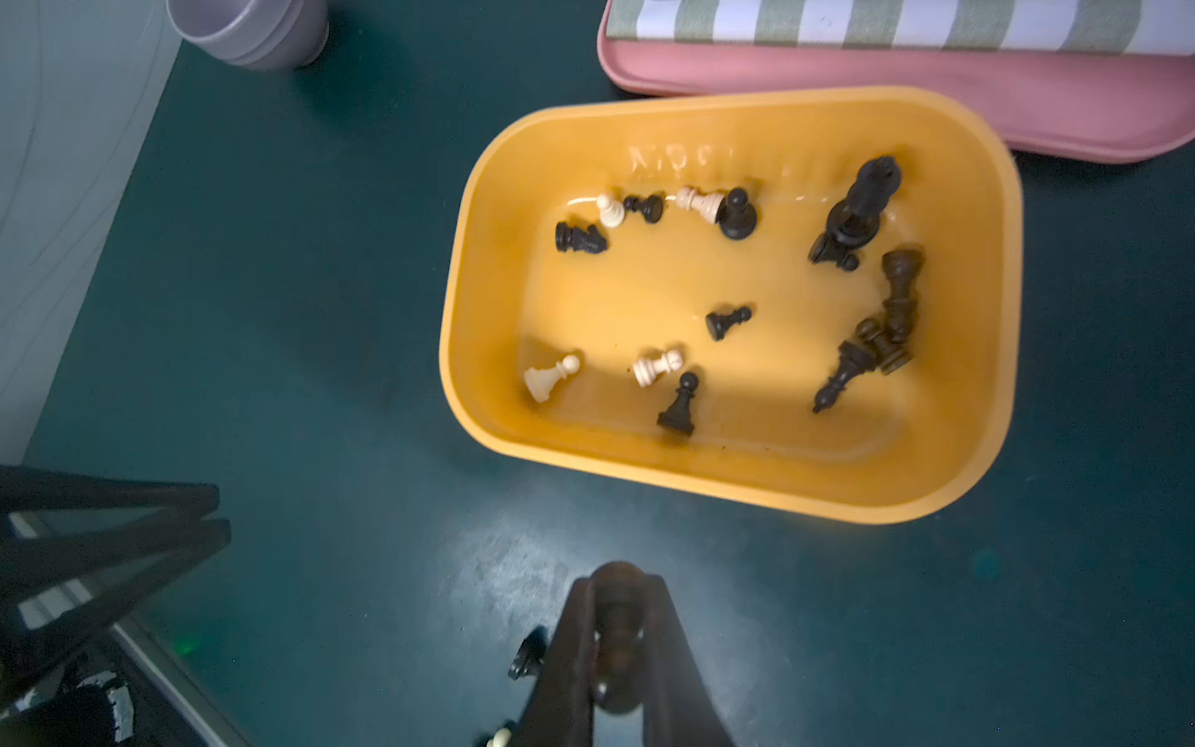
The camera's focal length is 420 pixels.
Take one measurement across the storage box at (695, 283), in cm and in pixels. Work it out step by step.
True span ~ 22.5 cm
Edges: (452, 256), (1019, 321)
Apparent span = sqrt((1019 - 452)**2 + (321 - 256)**2) = 571 px
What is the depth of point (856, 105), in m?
0.165
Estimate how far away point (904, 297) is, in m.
0.194
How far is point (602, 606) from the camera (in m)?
0.088
